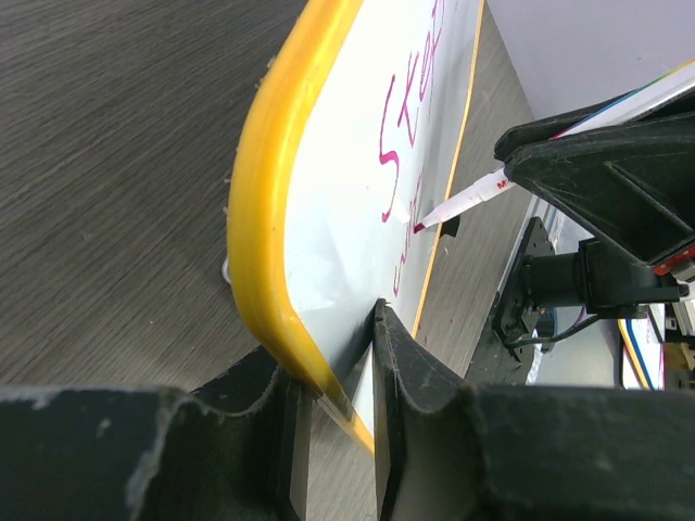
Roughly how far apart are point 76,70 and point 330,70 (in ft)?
0.59

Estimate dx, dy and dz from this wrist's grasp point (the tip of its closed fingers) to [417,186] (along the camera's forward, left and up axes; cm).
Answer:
(5.1, -3.6, 5.4)

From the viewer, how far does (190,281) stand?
0.22m

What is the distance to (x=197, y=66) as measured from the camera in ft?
0.79

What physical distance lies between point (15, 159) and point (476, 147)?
42.4cm

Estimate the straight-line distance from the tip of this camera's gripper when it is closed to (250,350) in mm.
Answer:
113

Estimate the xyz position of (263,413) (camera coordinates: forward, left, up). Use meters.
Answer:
(0.063, 0.013, -0.022)

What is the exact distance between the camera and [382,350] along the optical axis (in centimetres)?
10.3

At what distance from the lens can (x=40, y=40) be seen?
188 mm

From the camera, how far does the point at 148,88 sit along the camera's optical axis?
220mm

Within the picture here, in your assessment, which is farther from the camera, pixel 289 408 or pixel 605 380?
pixel 605 380

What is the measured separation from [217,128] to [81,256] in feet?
0.34

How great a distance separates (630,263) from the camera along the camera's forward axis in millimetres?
424

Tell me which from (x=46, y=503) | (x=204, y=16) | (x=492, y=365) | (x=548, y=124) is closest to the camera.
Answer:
(x=46, y=503)

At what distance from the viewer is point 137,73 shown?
0.22 m

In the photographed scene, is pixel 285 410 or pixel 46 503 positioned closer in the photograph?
pixel 46 503

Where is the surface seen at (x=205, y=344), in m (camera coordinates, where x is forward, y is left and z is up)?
(0.226, 0.076, -0.043)

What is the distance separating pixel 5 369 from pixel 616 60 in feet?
2.36

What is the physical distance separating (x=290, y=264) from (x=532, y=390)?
0.05 meters

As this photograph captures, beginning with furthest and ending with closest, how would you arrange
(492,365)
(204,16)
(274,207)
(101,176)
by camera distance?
(492,365), (204,16), (101,176), (274,207)

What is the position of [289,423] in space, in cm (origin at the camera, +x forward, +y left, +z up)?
(8.7, 1.2, -3.3)

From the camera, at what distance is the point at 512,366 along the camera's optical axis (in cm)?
47.1

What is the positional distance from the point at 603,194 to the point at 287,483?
0.543ft

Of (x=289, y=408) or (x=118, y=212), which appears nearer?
(x=289, y=408)

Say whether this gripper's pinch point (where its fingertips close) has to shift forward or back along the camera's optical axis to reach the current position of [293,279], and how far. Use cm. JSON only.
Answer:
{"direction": "back", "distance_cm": 7.3}

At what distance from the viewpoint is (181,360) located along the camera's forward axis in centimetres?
21.5

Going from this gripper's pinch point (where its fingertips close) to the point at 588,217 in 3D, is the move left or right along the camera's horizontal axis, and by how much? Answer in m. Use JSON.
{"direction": "right", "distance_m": 0.107}
